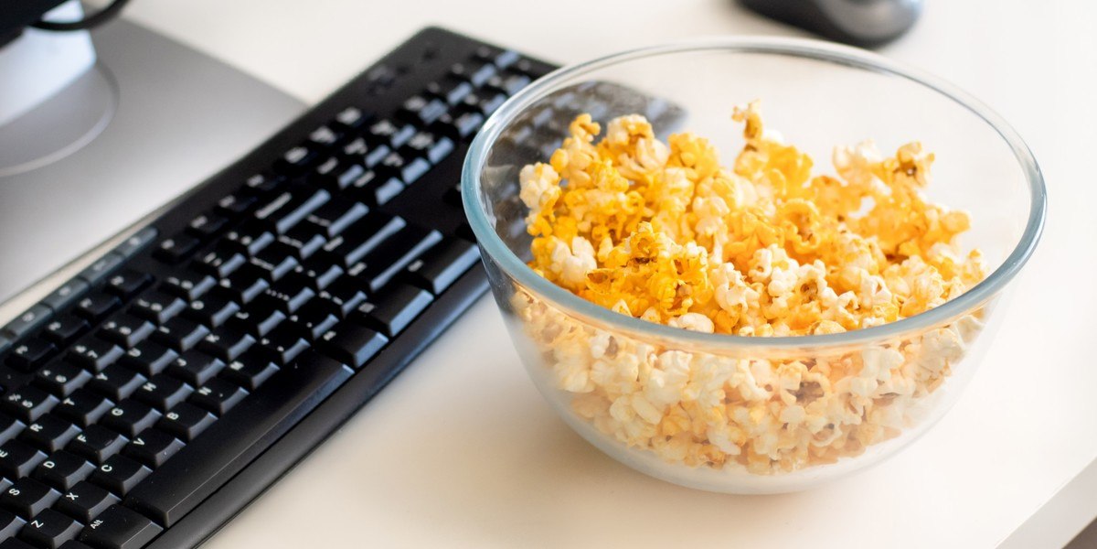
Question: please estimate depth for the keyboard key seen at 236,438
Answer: 57.2 cm

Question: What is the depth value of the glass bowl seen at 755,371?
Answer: 51.0 cm

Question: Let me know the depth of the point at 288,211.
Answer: 66.7 cm

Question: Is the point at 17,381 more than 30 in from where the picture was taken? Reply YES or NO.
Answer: NO

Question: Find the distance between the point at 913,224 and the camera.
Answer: 58.8 cm

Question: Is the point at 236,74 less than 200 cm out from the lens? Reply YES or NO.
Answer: YES

